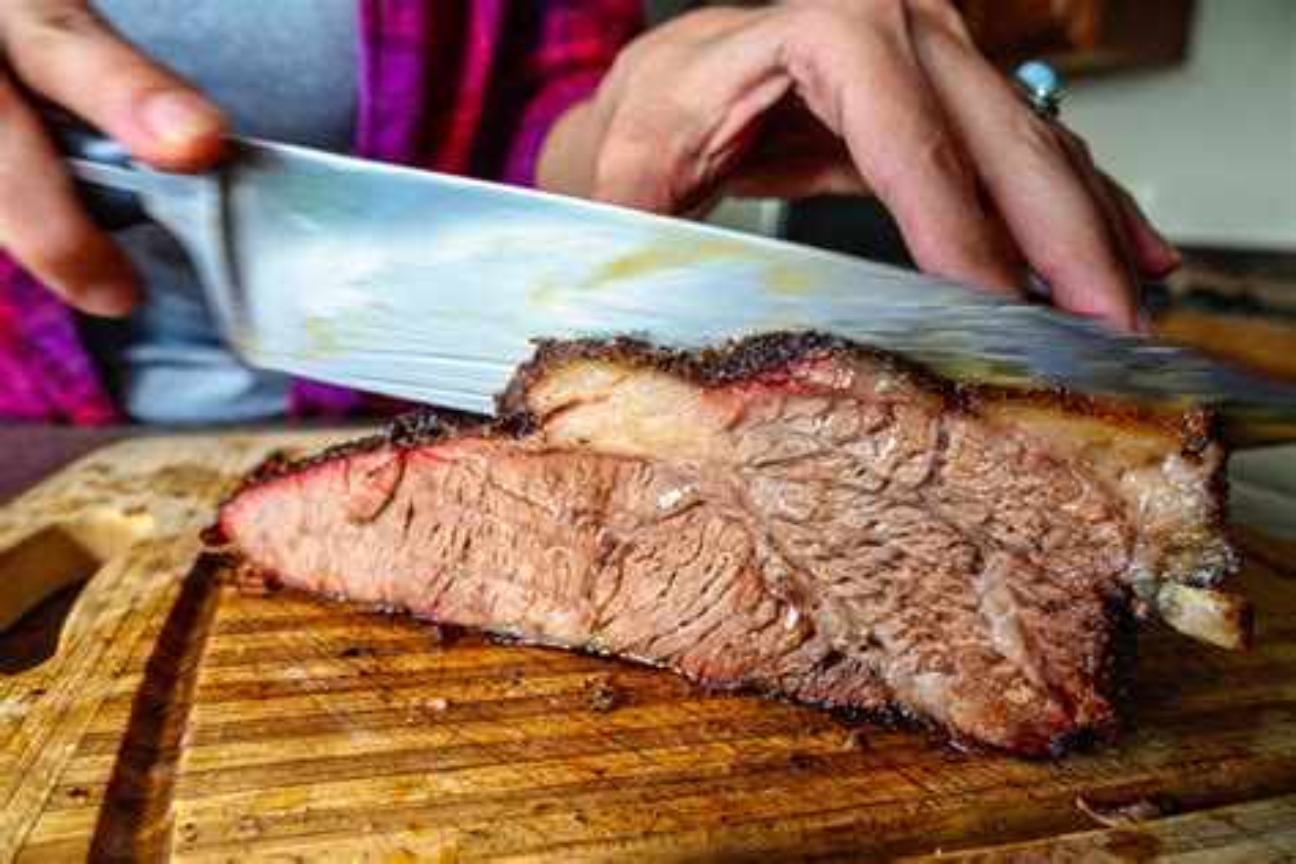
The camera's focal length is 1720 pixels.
Along the camera's viewing axis, the brisket slice at 786,531 is 35.0 cm out.
Lengthwise, the brisket slice at 786,531 comes in at around 20.0 cm.
